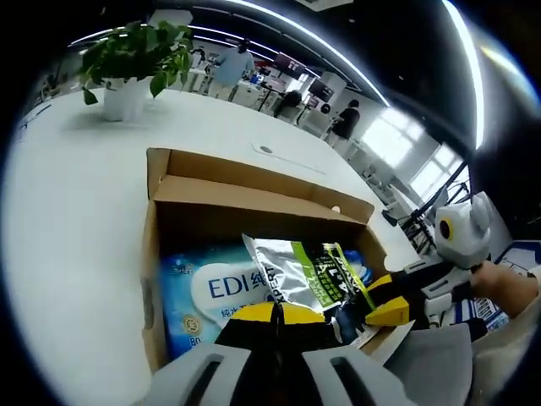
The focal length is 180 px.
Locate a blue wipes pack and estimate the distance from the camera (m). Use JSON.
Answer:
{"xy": [210, 292], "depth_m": 0.140}

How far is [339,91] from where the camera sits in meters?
4.519

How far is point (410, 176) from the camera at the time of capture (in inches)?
138.45

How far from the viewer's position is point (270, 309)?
9.2 cm

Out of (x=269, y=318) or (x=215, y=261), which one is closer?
(x=269, y=318)

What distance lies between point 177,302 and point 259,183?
245 millimetres

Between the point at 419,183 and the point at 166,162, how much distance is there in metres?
4.871

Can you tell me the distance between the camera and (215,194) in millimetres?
179

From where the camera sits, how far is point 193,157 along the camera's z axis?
0.784 feet

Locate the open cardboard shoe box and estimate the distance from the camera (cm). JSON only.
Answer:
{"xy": [254, 182], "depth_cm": 31.1}

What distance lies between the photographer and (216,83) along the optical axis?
1884 mm

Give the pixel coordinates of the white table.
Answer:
(68, 211)

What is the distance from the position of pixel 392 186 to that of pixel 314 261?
238.4 centimetres

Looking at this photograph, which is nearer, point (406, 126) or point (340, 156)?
point (340, 156)

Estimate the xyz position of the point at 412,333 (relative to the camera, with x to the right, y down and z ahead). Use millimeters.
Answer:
(314, 265, 264)

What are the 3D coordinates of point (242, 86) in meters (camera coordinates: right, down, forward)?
(-0.590, -2.133, 2.205)

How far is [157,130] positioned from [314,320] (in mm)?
481

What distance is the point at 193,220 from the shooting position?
0.136 meters

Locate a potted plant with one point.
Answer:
(127, 68)

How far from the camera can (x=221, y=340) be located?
0.063 meters

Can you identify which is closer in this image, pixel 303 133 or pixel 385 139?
pixel 303 133
